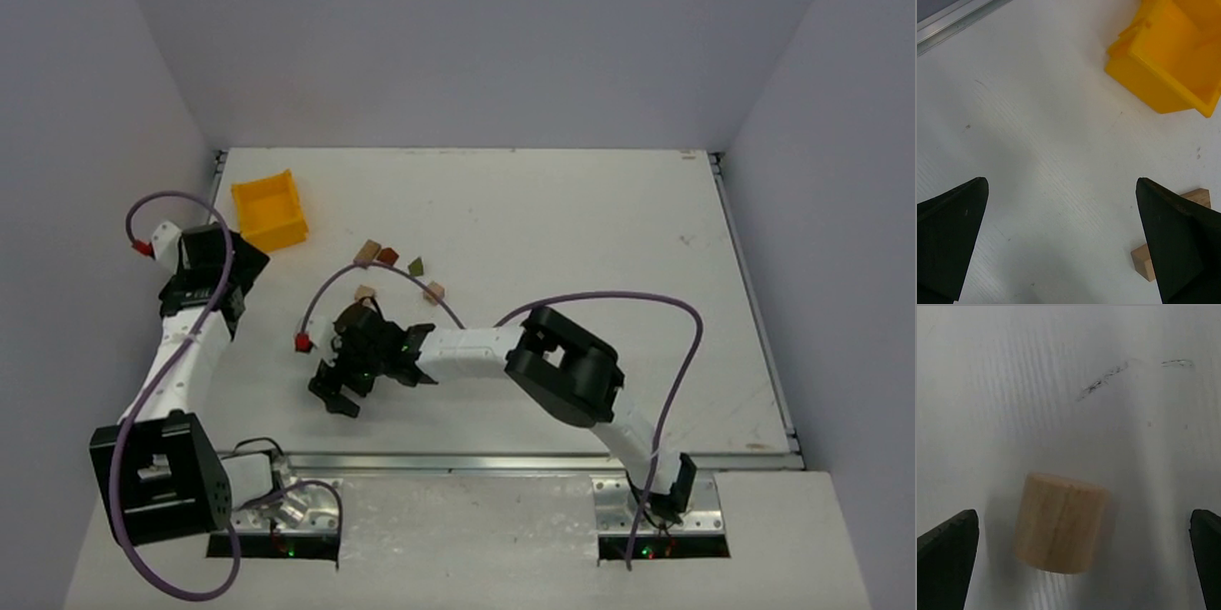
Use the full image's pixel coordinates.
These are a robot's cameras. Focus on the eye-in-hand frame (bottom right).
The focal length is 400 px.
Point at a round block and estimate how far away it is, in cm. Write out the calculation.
Position in the image: (1062, 523)
Opposite edges: (1048, 572), (1070, 479)
Size in the image = √((1070 − 1048)² + (572 − 479)²) = 96 px
Real size ≈ 3.3 cm
Depth = focal length × real size / size in the image = 400 × 3.3 / 96 = 13.8 cm
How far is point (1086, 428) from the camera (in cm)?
14.9
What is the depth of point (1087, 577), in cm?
15.0
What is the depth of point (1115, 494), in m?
0.148
